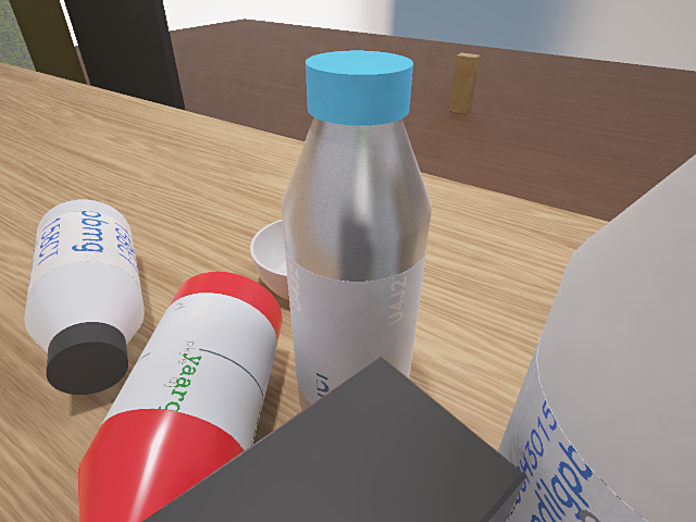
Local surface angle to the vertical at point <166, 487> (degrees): 51
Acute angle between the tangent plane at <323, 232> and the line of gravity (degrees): 23
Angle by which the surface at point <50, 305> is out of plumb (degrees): 52
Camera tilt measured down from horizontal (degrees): 36
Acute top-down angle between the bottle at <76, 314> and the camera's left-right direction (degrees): 64
